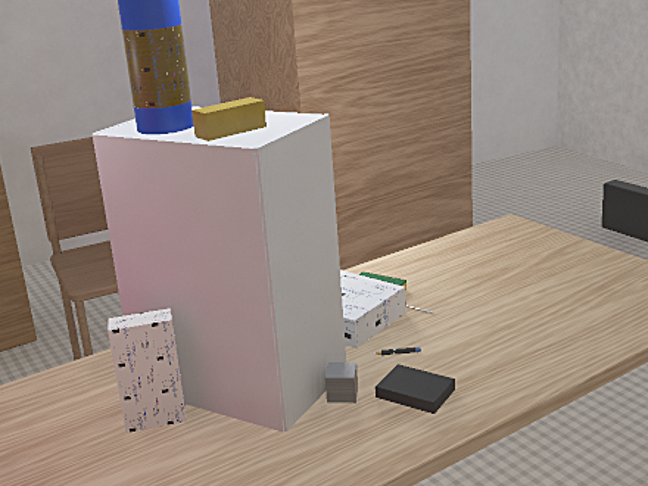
### how far away is the bottle at x=152, y=33 from the block at x=229, y=118
[m]
0.16 meters

### Pick the nearer of the block at x=229, y=118 and pixel x=601, y=407.
the block at x=229, y=118

### I want to know how far the bottle at x=152, y=33 is from the camera. [m]
1.15 meters

### Calculate the distance from pixel x=601, y=407 to the box at x=146, y=370. [m]
1.78 meters

